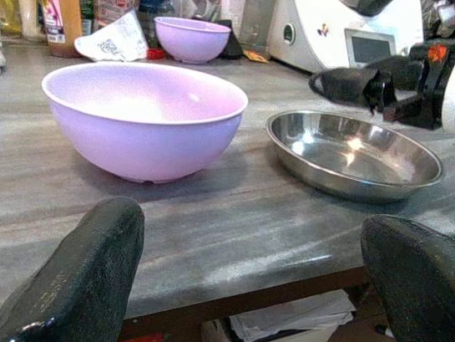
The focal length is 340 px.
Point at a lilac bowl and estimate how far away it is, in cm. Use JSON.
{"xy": [193, 41], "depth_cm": 58.9}
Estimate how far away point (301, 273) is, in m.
0.218
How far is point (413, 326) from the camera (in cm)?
7.5
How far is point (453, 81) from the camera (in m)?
0.214
